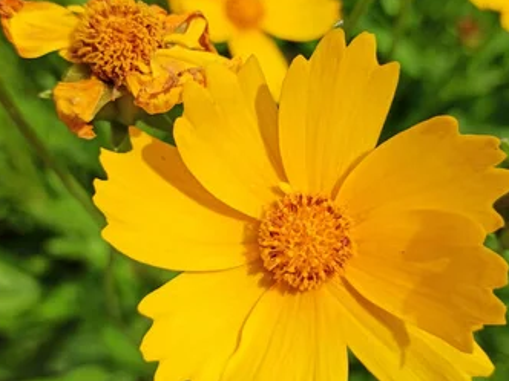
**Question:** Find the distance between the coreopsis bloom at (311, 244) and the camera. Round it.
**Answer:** From where the picture was taken, the coreopsis bloom at (311, 244) is about 17 cm away.

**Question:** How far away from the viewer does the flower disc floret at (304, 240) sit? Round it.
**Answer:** The z-distance from the camera to the flower disc floret at (304, 240) is 17 cm.

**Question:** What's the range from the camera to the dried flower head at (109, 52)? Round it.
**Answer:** The camera is separated from the dried flower head at (109, 52) by 16 cm.

